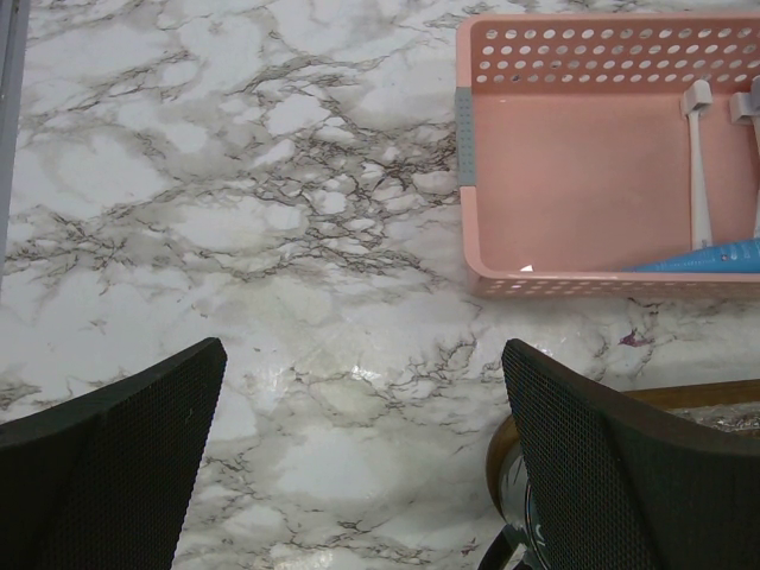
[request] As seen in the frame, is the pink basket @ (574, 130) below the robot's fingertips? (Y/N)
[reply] N
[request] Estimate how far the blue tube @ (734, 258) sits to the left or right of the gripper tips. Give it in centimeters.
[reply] 26.5 centimeters to the right
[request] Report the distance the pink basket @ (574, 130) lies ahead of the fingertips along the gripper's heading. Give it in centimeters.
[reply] 29.5 centimeters
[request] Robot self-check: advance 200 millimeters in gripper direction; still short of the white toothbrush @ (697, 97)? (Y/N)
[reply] Y
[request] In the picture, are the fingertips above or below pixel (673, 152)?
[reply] below
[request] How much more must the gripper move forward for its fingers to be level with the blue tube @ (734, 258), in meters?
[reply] 0.155 meters
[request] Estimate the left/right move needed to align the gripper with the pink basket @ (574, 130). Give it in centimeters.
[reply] 17.7 centimeters to the right
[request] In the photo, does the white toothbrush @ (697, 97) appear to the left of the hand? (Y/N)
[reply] N
